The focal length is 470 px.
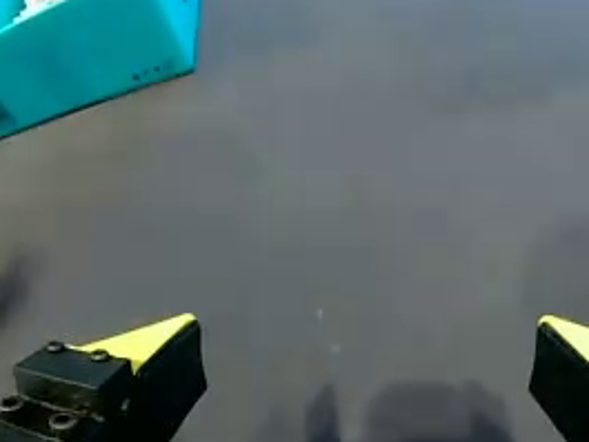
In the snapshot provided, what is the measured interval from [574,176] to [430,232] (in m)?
0.128

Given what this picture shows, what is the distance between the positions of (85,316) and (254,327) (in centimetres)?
15.6

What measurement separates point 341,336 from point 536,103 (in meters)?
0.262

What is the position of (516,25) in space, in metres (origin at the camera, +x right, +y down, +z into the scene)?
(0.229, -0.201, 0.419)

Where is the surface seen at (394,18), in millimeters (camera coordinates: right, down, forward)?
(104, -216, 463)

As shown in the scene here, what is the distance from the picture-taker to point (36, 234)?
1.424 feet

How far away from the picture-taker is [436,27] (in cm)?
44.3

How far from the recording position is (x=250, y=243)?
1.219ft

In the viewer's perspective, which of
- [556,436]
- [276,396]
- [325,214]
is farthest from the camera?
[325,214]

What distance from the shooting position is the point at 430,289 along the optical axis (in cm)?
31.6

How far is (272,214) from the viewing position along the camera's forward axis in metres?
0.379

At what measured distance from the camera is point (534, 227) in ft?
1.035

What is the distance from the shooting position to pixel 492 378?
0.905 feet

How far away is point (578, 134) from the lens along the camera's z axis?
34.0 centimetres

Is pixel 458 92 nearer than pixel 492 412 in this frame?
No

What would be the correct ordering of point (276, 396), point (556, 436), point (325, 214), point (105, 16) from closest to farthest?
1. point (556, 436)
2. point (276, 396)
3. point (325, 214)
4. point (105, 16)

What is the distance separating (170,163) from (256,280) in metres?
0.155

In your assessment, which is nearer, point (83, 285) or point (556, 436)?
point (556, 436)

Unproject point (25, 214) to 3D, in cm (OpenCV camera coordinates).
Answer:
(-29.3, 0.4, 45.2)

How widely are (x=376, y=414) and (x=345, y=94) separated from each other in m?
0.281

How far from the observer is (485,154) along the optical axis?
0.356 m

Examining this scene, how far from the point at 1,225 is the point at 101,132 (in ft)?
0.525

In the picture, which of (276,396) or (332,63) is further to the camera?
(332,63)
